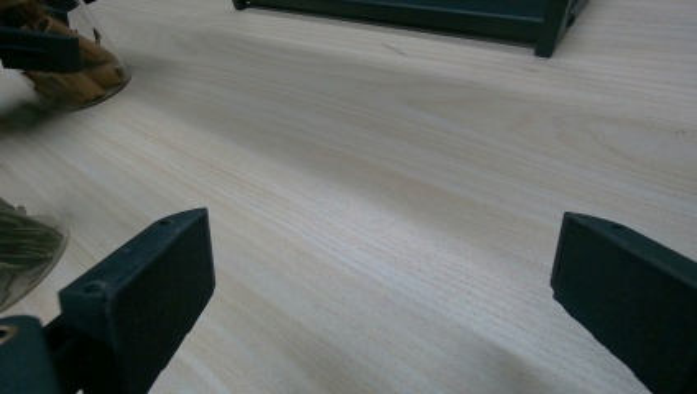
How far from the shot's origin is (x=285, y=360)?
0.12 m

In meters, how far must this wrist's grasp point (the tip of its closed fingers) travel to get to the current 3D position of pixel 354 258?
0.03

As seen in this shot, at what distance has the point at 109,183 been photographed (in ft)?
0.65

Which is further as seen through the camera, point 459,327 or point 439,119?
point 439,119

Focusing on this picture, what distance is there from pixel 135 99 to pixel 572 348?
29.9 centimetres

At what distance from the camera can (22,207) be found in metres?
0.19

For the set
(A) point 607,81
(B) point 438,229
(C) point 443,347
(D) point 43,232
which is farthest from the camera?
(A) point 607,81

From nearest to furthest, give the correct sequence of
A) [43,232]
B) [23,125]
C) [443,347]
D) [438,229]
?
[443,347]
[438,229]
[43,232]
[23,125]

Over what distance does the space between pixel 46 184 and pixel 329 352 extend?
0.657ft

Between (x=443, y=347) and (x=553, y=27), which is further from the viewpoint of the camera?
(x=553, y=27)

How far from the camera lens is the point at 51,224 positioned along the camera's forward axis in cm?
18.0

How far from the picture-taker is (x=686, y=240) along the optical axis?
0.411ft

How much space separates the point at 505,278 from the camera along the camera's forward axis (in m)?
0.13

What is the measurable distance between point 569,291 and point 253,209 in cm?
12.8

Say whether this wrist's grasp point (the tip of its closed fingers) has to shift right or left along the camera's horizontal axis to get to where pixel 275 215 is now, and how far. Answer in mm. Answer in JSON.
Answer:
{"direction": "left", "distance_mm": 42}

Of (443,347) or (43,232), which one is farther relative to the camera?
(43,232)

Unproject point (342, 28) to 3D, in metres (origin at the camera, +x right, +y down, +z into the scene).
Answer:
(-0.004, -0.137, 0.290)

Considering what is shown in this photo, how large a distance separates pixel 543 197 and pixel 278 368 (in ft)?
0.40

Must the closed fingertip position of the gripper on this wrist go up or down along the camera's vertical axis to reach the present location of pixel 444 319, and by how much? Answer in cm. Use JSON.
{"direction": "down", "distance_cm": 3.5}

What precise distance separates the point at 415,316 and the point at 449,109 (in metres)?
0.12

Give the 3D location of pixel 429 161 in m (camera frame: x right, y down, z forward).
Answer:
(0.039, -0.017, 0.171)

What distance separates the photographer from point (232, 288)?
5.51 inches

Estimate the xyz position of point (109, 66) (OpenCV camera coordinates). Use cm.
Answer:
(-18.1, -9.9, 26.8)

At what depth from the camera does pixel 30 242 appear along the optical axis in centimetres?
15.9

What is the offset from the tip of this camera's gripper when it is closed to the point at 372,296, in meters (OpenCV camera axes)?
(0.000, 0.030, 0.017)

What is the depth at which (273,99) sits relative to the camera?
232 mm

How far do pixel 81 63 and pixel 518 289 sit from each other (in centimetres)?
29.0
